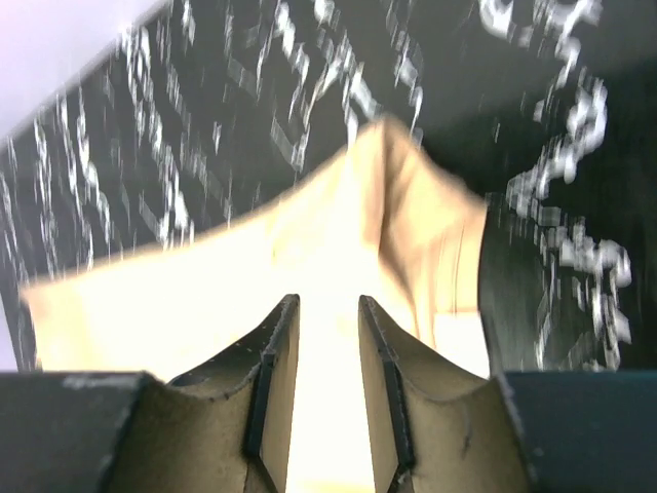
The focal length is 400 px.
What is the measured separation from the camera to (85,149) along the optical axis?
45.5 centimetres

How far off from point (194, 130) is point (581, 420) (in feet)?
1.204

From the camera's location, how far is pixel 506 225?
0.221 meters

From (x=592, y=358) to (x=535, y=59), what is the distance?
157 mm

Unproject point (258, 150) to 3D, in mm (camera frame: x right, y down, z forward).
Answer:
(-58, -78, 313)

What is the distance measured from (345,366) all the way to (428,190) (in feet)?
0.459

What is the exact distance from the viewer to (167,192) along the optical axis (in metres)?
0.382

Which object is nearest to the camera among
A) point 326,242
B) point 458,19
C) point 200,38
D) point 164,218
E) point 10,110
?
point 458,19

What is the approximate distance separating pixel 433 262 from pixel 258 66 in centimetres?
19.5

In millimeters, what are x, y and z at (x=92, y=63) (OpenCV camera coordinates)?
(-254, -199, 422)

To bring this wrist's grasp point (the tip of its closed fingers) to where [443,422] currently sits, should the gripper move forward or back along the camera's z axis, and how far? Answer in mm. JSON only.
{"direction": "back", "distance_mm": 102}

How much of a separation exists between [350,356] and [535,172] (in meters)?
0.170

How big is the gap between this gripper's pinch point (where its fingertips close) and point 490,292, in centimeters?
12.3

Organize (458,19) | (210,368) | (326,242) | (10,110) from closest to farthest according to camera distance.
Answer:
(210,368)
(458,19)
(326,242)
(10,110)

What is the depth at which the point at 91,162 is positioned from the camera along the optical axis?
45.2cm

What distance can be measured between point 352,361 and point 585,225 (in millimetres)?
171

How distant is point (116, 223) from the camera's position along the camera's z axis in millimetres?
440

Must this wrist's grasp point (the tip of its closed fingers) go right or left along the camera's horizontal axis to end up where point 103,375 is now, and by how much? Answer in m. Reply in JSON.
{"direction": "left", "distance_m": 0.018}

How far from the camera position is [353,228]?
266 millimetres

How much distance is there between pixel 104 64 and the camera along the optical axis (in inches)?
16.24

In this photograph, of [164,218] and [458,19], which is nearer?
[458,19]

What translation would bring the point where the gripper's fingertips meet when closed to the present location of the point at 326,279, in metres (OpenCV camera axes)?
(-0.002, 0.001, 0.141)

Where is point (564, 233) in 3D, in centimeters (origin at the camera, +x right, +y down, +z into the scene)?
(11.9, -0.9, 20.6)

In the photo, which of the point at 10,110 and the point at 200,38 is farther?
the point at 10,110

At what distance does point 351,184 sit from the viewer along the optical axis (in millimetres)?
263

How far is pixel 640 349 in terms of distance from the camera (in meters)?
0.195

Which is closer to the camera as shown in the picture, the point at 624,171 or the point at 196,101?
the point at 624,171
